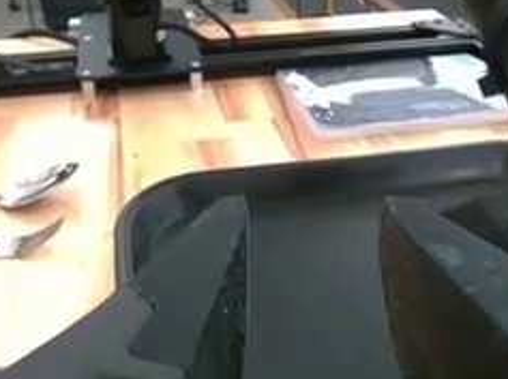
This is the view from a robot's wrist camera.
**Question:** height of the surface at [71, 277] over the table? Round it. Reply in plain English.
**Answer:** It's 0 centimeters up.

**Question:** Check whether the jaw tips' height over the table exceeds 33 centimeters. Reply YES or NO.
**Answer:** NO

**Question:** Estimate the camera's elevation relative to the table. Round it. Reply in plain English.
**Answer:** It's 30 centimeters up.

